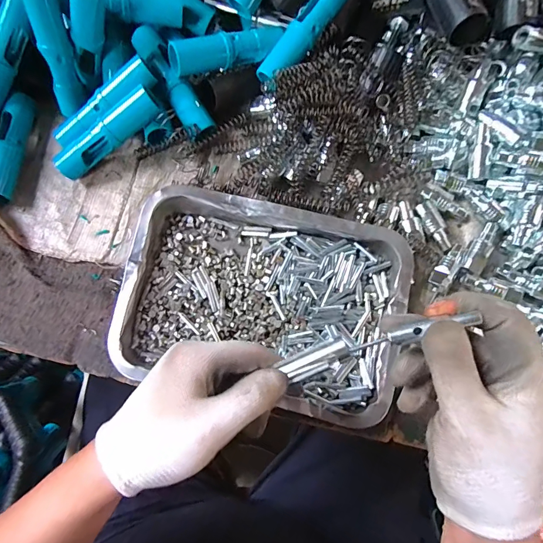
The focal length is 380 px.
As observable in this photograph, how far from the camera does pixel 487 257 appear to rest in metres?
0.38

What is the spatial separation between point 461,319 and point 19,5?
1.522 ft

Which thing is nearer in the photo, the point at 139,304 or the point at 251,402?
the point at 251,402

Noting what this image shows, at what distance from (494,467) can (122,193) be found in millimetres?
389

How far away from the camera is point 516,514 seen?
0.20 metres

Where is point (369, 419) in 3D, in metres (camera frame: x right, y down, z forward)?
(0.082, 0.128, 0.327)

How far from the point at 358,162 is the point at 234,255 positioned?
16.8 centimetres

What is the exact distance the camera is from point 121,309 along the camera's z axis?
33.8 centimetres

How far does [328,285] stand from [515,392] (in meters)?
0.18

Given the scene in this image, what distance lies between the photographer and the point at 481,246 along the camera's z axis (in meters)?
0.39

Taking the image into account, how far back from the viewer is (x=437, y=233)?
39.4cm

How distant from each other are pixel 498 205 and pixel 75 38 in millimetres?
447

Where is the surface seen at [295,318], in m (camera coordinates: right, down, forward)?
(0.021, 0.045, 0.358)

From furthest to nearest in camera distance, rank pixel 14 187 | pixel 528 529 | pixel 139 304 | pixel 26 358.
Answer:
1. pixel 26 358
2. pixel 14 187
3. pixel 139 304
4. pixel 528 529

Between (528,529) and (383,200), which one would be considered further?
(383,200)

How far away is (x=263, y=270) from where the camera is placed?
0.37m

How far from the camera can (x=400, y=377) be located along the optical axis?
235mm

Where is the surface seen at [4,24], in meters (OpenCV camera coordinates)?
(-0.259, -0.238, 0.369)

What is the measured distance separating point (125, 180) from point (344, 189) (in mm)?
232

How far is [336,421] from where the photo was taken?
328mm

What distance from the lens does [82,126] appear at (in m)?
0.39

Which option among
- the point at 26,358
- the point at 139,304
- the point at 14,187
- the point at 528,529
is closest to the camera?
the point at 528,529

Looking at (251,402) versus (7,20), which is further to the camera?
(7,20)
